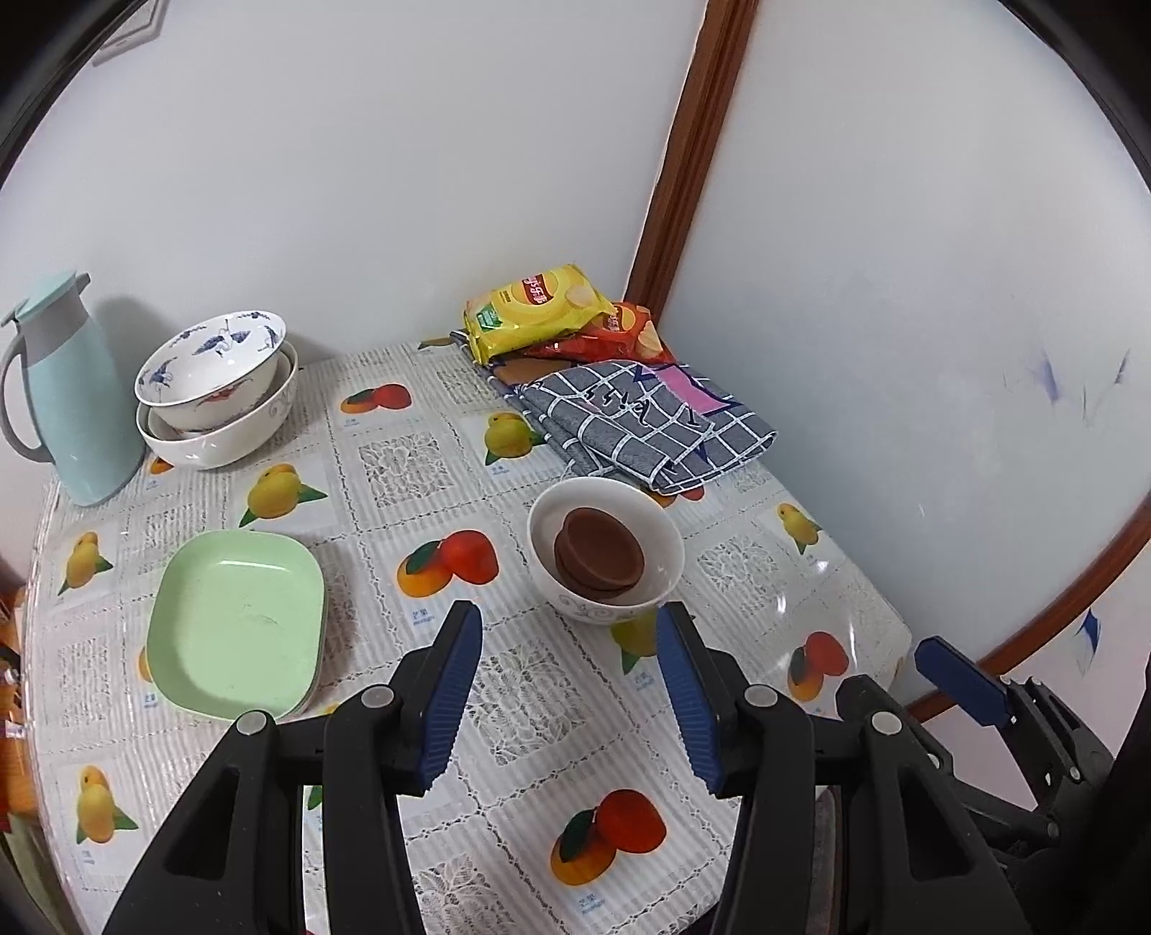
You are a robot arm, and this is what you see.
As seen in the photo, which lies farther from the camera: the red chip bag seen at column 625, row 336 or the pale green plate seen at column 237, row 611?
The red chip bag

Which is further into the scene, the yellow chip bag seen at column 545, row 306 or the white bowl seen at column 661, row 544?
The yellow chip bag

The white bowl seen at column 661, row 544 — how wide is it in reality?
12.2 cm

